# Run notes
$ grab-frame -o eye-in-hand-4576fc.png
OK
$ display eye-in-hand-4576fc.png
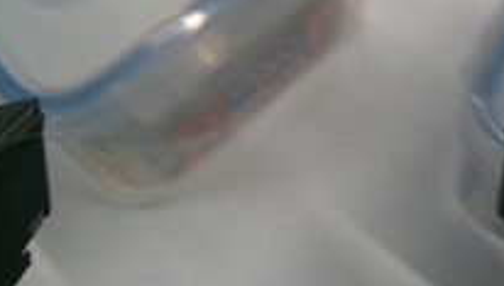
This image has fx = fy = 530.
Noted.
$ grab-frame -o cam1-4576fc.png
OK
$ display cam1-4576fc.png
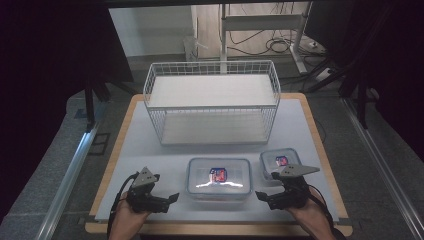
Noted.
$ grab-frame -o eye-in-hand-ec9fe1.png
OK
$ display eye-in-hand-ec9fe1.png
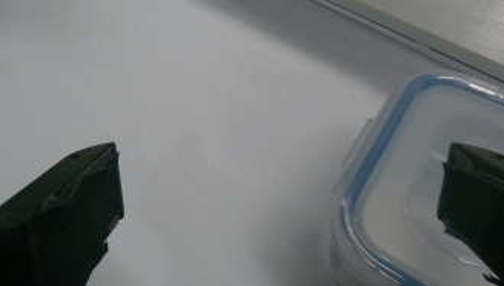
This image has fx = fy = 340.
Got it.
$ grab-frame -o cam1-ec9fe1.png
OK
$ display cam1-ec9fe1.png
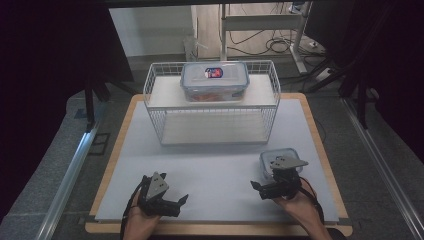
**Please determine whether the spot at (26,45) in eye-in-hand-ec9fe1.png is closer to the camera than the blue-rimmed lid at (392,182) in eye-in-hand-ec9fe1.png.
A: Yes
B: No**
B

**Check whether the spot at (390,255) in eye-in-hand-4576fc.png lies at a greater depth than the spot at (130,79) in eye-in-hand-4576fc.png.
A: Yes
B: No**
A

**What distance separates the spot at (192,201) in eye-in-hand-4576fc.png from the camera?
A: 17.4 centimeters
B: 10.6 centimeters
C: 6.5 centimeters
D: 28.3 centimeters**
A

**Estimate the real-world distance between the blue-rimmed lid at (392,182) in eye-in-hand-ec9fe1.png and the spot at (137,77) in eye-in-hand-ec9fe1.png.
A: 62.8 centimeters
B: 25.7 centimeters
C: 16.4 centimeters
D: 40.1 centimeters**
C

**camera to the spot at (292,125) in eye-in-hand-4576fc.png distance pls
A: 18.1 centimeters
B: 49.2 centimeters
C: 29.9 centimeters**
A

